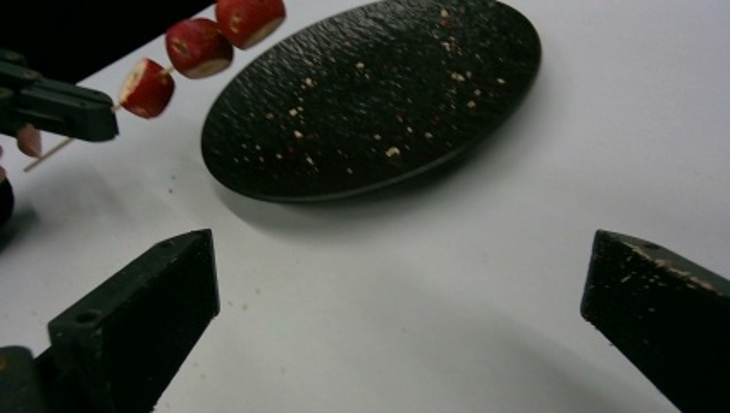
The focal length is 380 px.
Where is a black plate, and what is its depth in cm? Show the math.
Pixel: (376, 95)
Edge pixels: (203, 153), (538, 41)
Size in pixels = √((538 - 203)² + (153 - 41)²) = 353 px
True size ≈ 19.7 cm
Depth = focal length × true size / size in pixels = 380 × 19.7 / 353 = 21.2 cm
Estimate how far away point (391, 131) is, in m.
0.203
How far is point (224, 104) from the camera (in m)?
0.259
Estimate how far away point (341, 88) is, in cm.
25.1
